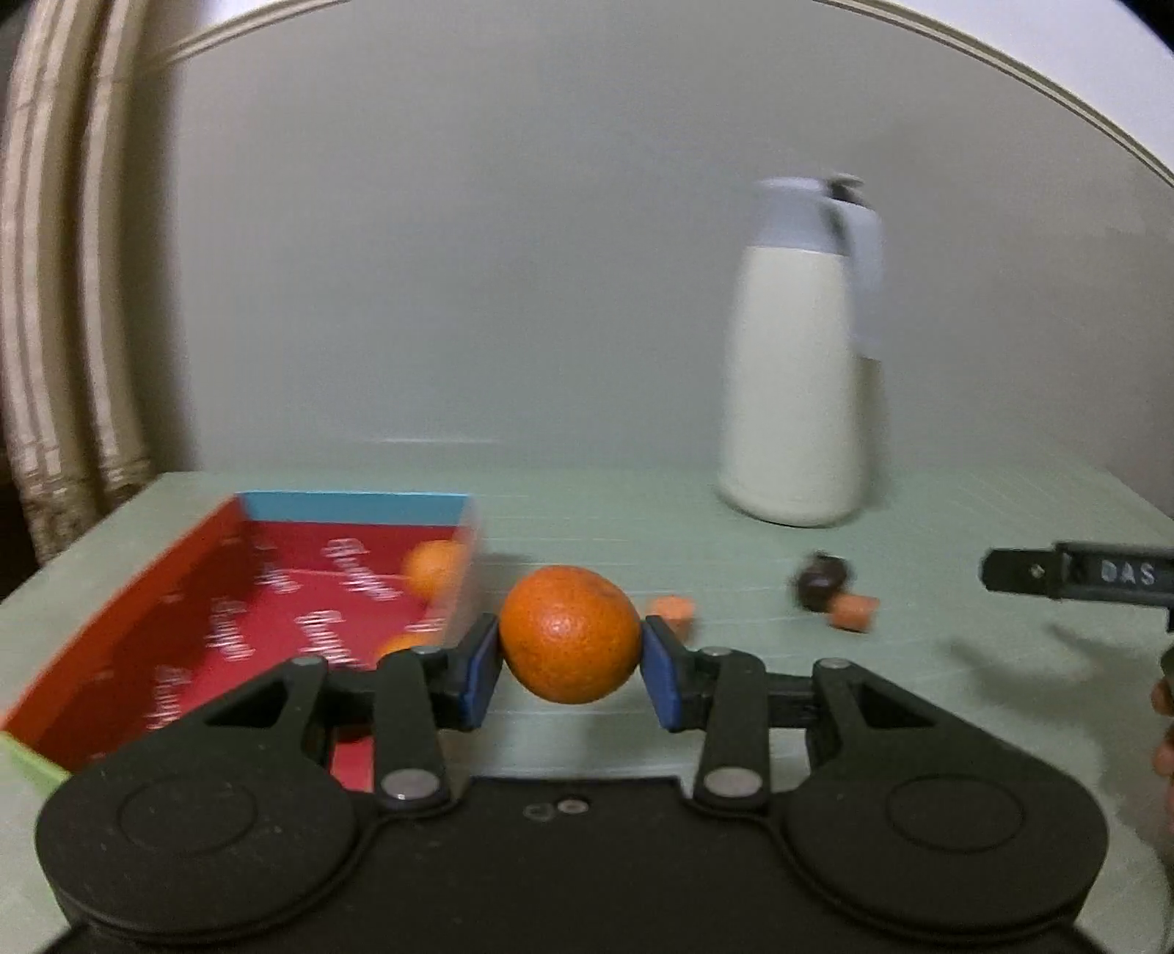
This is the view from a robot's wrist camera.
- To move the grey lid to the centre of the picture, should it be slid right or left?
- left
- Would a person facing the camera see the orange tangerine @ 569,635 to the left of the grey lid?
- no
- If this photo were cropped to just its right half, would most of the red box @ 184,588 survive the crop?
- no
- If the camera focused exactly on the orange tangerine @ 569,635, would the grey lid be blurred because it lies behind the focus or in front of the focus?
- behind the focus
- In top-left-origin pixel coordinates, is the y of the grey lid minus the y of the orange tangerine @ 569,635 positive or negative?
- negative
